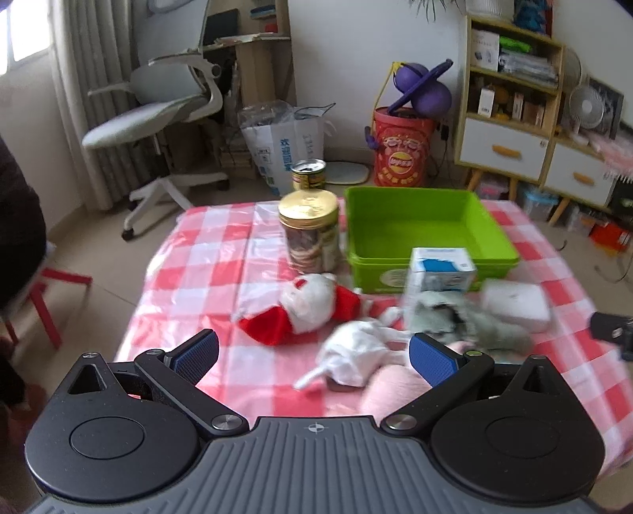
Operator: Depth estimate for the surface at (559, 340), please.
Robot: 31.2 centimetres
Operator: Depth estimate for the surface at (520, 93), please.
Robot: 84.3 centimetres
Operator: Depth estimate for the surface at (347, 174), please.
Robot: 138.4 centimetres
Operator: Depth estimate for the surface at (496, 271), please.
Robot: 36.5 centimetres
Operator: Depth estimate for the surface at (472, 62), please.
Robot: 76.7 centimetres
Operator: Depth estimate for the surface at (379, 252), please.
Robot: 48.1 centimetres
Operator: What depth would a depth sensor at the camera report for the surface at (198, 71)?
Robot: 93.5 centimetres
